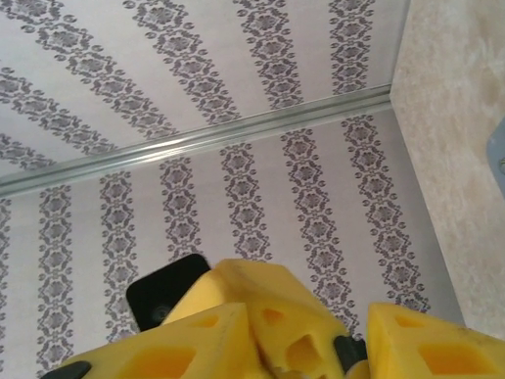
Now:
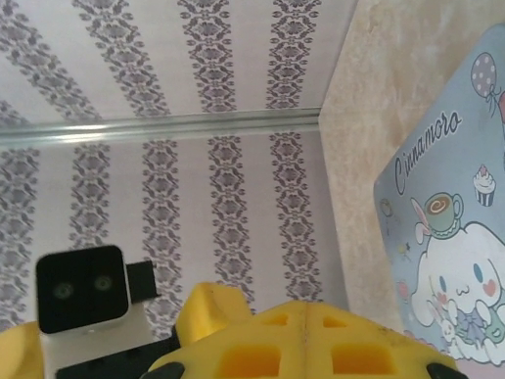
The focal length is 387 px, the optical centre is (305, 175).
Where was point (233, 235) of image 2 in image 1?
[320, 228]
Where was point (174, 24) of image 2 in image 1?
[233, 25]
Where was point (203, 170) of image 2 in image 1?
[280, 168]
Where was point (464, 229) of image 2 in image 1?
out of view
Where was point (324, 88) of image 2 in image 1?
[391, 62]
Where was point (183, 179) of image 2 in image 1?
[263, 179]
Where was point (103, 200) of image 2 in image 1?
[192, 210]
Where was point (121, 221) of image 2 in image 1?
[211, 228]
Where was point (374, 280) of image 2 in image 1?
[482, 257]
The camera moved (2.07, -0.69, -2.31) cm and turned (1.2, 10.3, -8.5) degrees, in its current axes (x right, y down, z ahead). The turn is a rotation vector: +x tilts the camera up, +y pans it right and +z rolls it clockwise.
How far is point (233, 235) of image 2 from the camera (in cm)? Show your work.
Same point in image 1: (320, 228)
Lens distortion: small
Without the rotation = (320, 228) rotated by (-1.2, -10.3, 8.5) degrees = (241, 233)
Shift in x = 241 - 233 = 8 px, too small to triangulate
Depth ≈ 77.4 cm
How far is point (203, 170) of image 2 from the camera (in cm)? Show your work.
Same point in image 1: (280, 168)
Lens distortion: small
Without the rotation = (280, 168) rotated by (-1.2, -10.3, 8.5) degrees = (210, 167)
Shift in x = 210 - 203 = 7 px, too small to triangulate
Depth ≈ 81.0 cm
